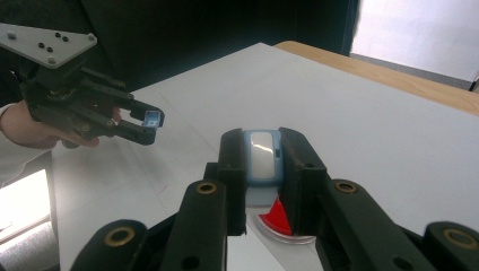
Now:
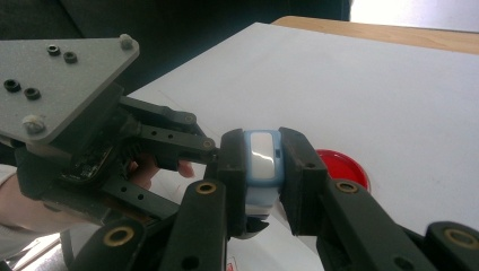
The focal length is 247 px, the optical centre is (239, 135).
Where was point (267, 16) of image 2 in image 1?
[271, 38]
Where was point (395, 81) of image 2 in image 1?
[375, 118]
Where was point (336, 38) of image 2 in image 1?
[329, 70]
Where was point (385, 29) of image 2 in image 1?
[375, 69]
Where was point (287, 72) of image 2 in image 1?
[280, 95]
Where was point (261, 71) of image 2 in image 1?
[257, 90]
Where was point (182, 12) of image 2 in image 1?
[192, 21]
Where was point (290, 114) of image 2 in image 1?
hidden
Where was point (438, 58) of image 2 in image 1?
[415, 102]
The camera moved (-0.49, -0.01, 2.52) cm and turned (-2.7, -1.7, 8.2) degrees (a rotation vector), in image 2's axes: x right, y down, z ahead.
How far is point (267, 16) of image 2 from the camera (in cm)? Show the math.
Same point in image 1: (271, 38)
Lens distortion: small
With the camera's turn undone = (271, 38) rotated by (2.7, 1.7, -8.2) degrees = (264, 20)
Disparity in y = 20 - 16 = 4 px, too small to triangulate
Depth ≈ 140.9 cm
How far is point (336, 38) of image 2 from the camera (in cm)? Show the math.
Same point in image 1: (329, 70)
Lens distortion: small
With the camera's turn undone = (329, 70) rotated by (2.7, 1.7, -8.2) degrees = (327, 44)
Disparity in x = 327 - 336 = -9 px, too small to triangulate
Depth ≈ 43.4 cm
